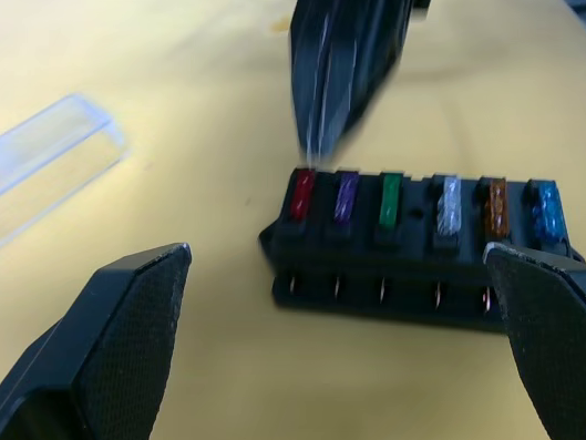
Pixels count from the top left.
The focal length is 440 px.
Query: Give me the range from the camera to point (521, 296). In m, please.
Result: approximately 0.087 m
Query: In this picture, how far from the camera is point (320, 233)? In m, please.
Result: approximately 0.140 m
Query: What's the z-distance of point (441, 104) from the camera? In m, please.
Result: approximately 0.204 m
